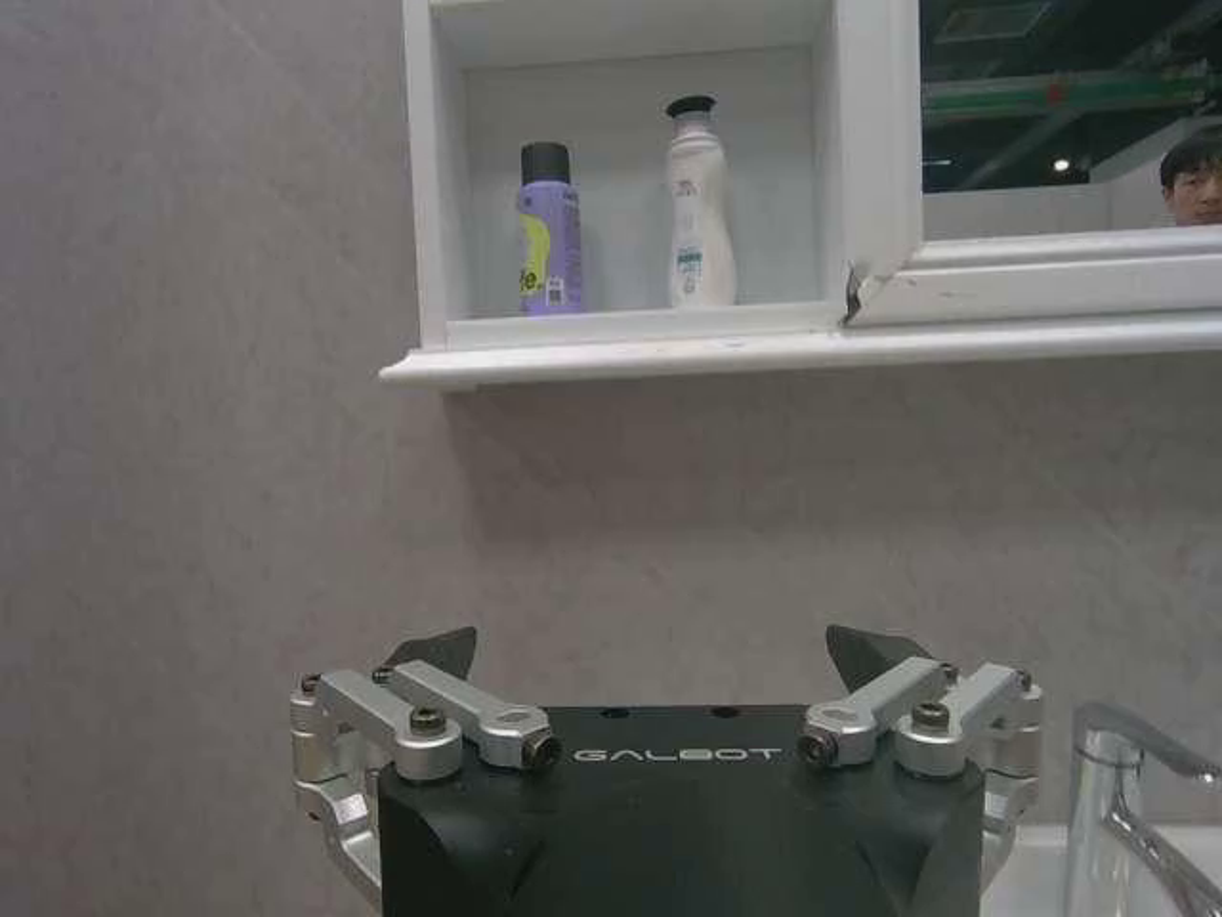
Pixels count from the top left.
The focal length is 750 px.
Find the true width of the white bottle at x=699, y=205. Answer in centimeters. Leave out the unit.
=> 4
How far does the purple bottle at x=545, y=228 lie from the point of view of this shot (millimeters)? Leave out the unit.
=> 507
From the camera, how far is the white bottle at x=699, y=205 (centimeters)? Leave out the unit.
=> 51
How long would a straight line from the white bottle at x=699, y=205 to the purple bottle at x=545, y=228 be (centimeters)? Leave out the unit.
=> 11
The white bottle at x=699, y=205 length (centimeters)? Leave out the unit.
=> 15
